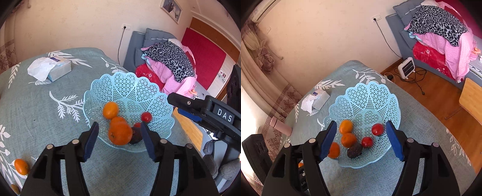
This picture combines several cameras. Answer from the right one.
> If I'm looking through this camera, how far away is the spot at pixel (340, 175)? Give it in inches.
That's 6.9 in.
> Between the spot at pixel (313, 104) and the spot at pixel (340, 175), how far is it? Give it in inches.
Straight line: 12.5 in.
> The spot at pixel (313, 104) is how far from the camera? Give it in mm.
I'd say 382 mm.
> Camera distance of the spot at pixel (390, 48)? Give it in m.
It's 1.294 m away.
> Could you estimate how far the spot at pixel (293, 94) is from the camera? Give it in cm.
About 104.5 cm.
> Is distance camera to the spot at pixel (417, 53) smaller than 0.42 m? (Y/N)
N
